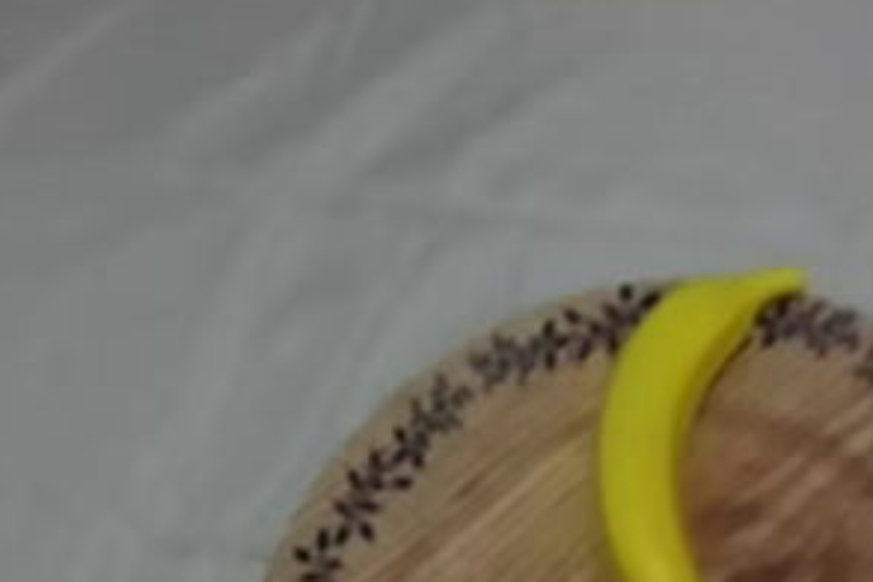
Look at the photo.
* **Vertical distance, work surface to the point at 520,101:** 0.0 in
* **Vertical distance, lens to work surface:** 15.4 in
